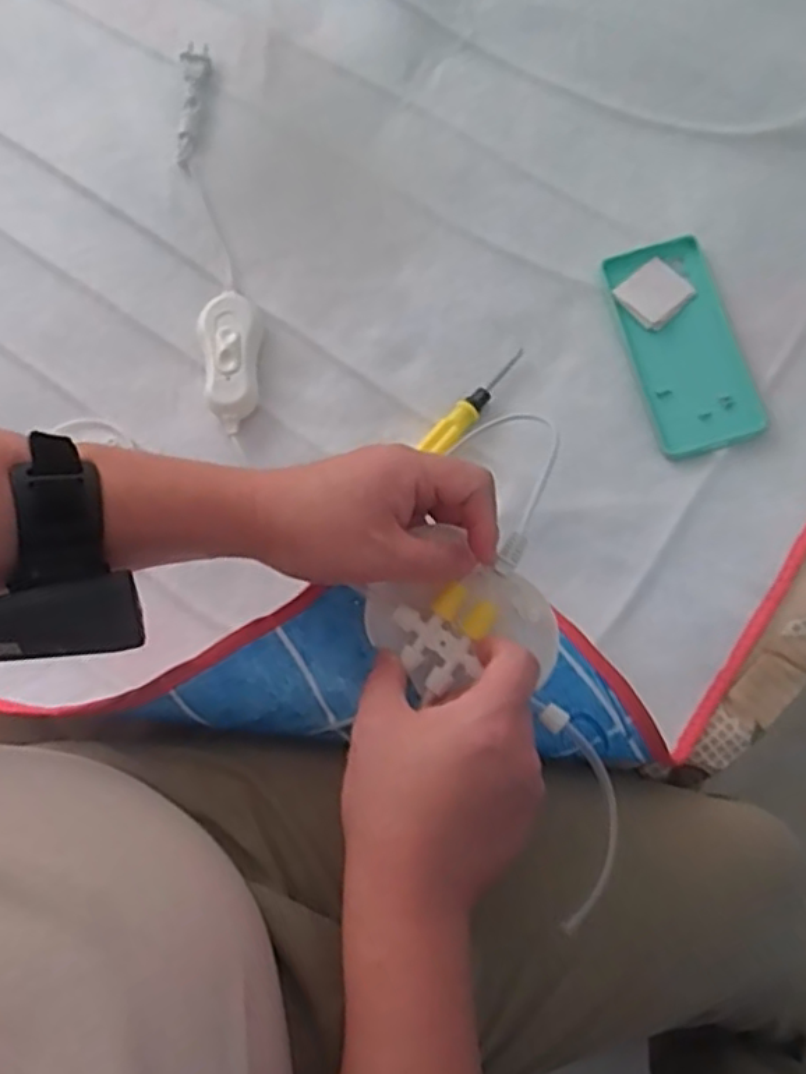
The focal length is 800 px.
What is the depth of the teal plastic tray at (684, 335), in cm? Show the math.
Edge pixels: (649, 246), (719, 449)
Real size: about 15.4 cm
Size in pixels = sqrt((719 - 649)^2 + (449 - 246)^2) = 215 px
Distance from the camera = focal length * real size / size in pixels = 800 * 15.4 / 215 = 57.3 cm
